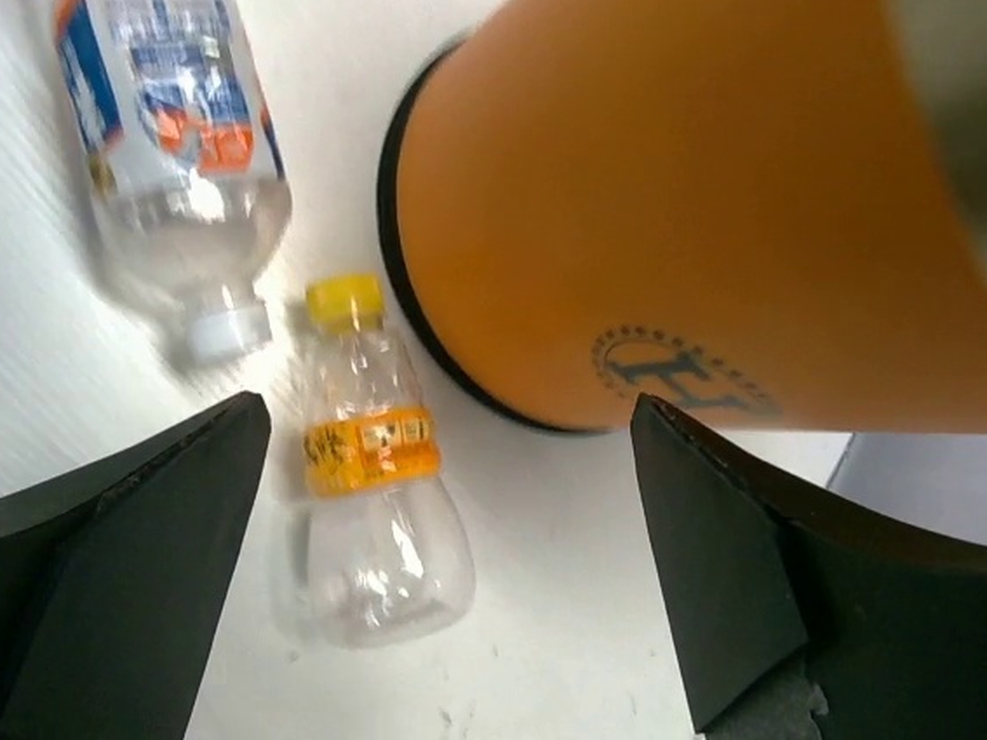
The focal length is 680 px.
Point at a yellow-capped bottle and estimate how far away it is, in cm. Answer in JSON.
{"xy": [390, 561], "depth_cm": 31.1}
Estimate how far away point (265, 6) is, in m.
0.310
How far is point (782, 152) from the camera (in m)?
0.151
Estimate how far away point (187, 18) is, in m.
0.231
